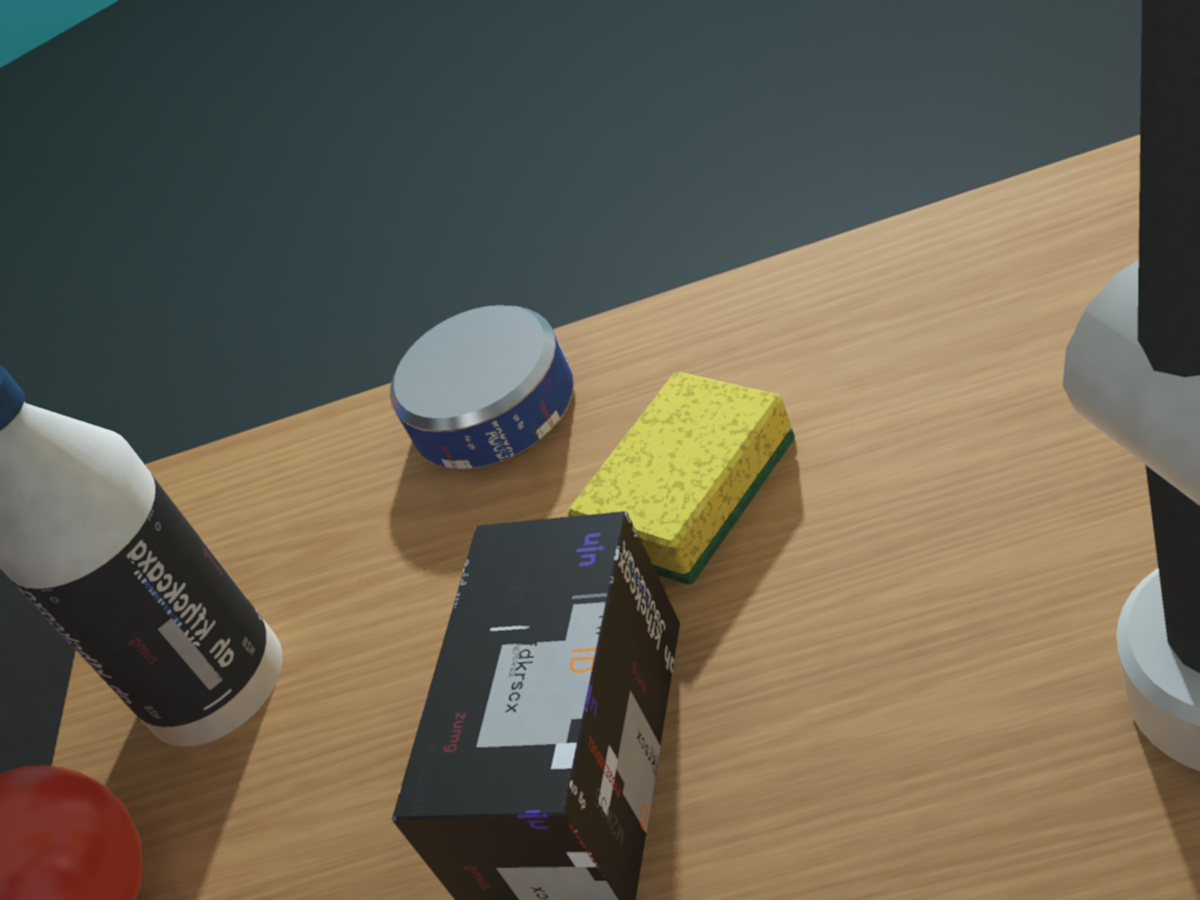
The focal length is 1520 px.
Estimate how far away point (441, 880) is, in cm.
52.9
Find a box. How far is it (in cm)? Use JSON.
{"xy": [544, 715], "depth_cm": 51.1}
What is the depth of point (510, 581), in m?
0.56
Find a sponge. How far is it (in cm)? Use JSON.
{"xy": [690, 469], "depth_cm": 63.4}
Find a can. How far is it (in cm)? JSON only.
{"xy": [482, 387], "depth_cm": 70.5}
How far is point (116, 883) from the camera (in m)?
0.57
